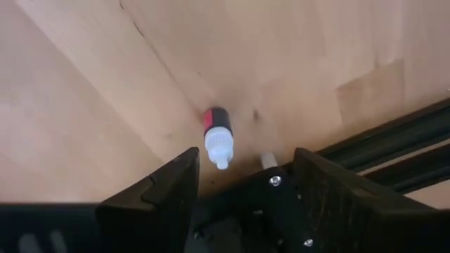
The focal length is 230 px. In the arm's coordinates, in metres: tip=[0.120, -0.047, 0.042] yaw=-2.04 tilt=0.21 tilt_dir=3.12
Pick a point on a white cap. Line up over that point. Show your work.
White cap: at (219, 143)
Spot straight below the gripper: (233, 110)
Gap right in the image ≈ -0.011 m
Gap up in the image ≈ -0.002 m
Image right, in the arm's axes = (cos(yaw), sin(yaw)) = (cos(-2.04), sin(-2.04)) = (-0.452, -0.892)
Image up, in the arm's axes = (-sin(yaw), cos(yaw)) = (0.892, -0.452)
Move = gap right · image right + gap up · image up = -0.011 · (-0.452, -0.892) + (-0.002) · (0.892, -0.452) = (0.003, 0.011) m
Target = tip + move = (0.120, -0.047) + (0.003, 0.011) = (0.123, -0.036) m
Distance to move = √(0.003² + 0.011²) = 0.011 m
Lined up before moving (within 0.02 m)? 0.011 < 0.02, so yes
